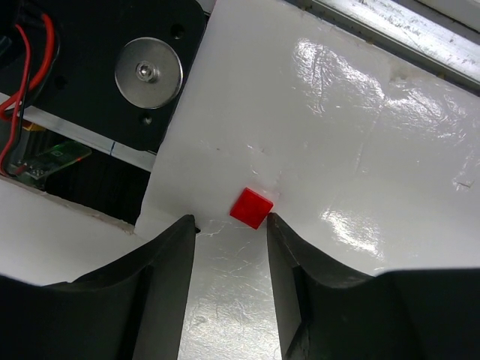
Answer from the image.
Measured from the camera, what are the coordinates of the small red square along x right, y down, z forward? Please use cm. -> (0.6, 1.3, 15.1)
